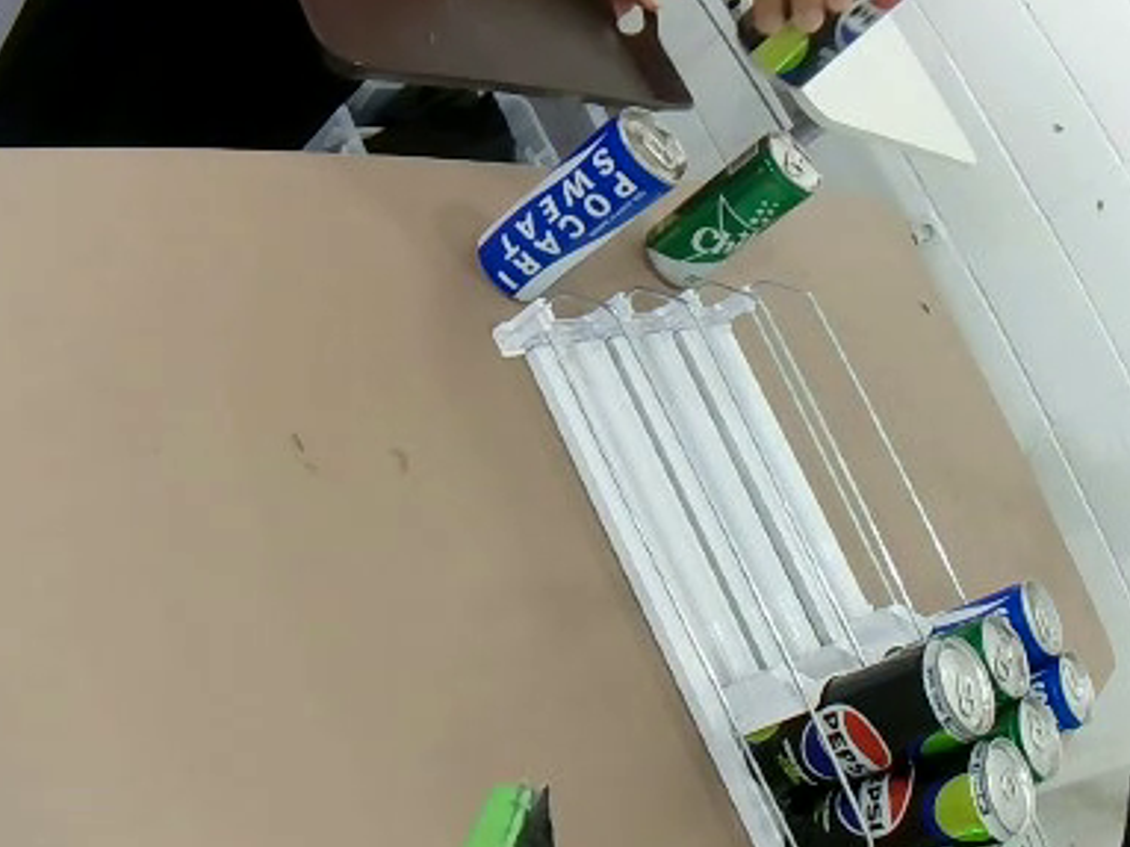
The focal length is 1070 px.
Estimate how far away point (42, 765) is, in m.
0.33
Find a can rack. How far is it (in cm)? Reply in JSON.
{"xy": [697, 485], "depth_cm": 67.0}
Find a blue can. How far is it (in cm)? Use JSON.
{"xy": [632, 160], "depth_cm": 55.0}
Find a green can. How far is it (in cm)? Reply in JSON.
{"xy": [771, 178], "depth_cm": 68.2}
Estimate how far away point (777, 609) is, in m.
0.68
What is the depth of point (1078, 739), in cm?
212.1
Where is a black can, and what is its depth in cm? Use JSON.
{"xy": [960, 804], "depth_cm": 50.7}
